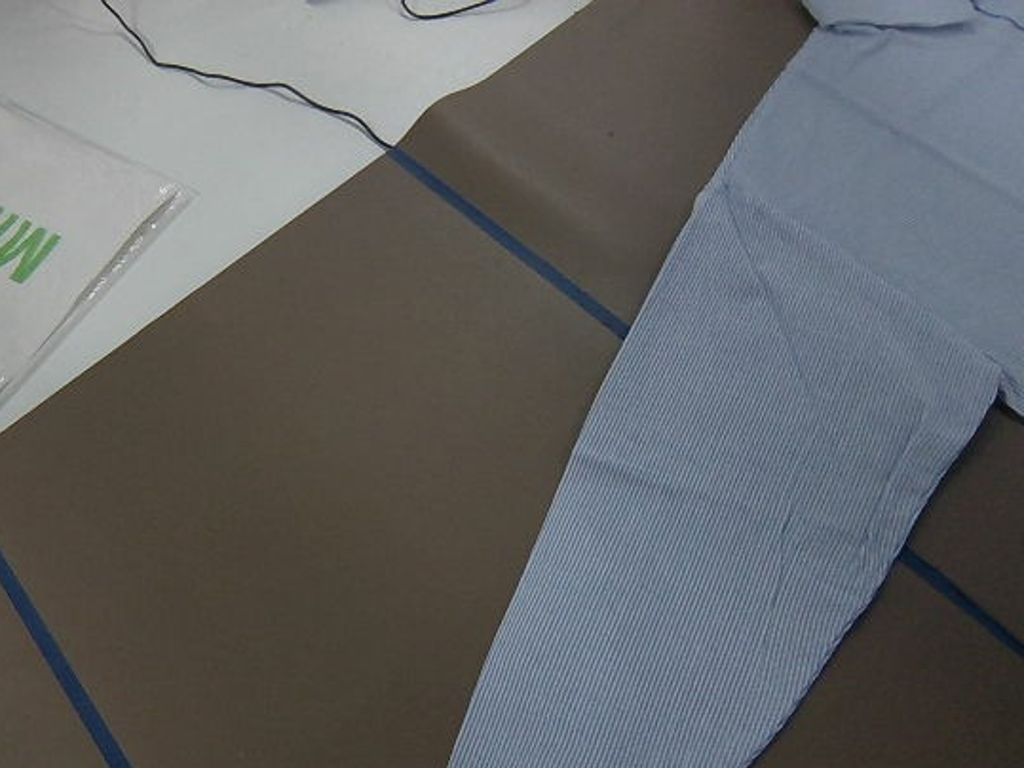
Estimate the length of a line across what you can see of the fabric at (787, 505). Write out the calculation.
Actual size ~ 18.4 cm
Opposite edges: (594, 407), (892, 559)
Apparent size = sqrt((892 - 594)**2 + (559 - 407)**2) = 335 px
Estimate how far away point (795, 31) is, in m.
0.667
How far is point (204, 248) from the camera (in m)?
0.804
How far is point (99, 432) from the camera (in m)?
0.598
